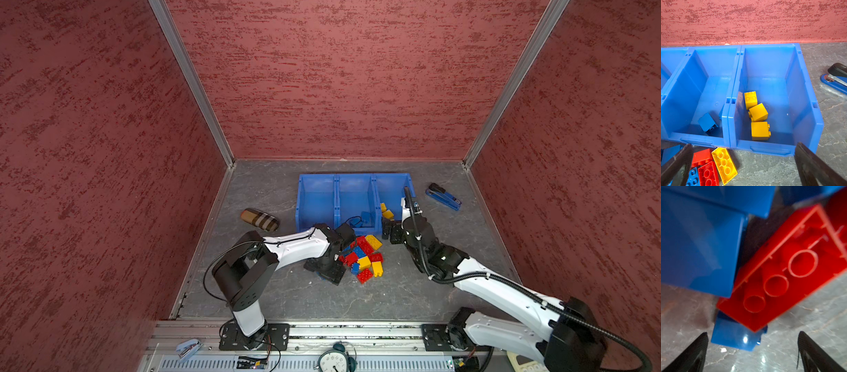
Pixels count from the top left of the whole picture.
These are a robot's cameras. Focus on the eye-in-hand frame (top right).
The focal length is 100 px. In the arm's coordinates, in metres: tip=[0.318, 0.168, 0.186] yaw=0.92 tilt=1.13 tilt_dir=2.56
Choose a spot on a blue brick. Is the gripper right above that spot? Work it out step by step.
Blue brick: pixel (708, 122)
Spot straight below the gripper: (753, 167)
Error right in the image ≈ -0.107 m
Error up in the image ≈ 0.084 m
Image right, in the arm's axes = (cos(yaw), sin(yaw)) = (cos(0.92), sin(0.92)) = (0.606, 0.796)
Image up, in the arm's axes = (-sin(yaw), cos(yaw)) = (-0.796, 0.606)
Move = error right * image right + error up * image up = -0.107 * (0.606, 0.796) + 0.084 * (-0.796, 0.606) = (-0.132, -0.034) m
Goal = tip + move = (0.318, 0.168) + (-0.132, -0.034) = (0.186, 0.134) m
Length of the move = sqrt((-0.132)^2 + (-0.034)^2) = 0.136 m
Lined up (within 0.02 m)? 0.136 >= 0.02, so no
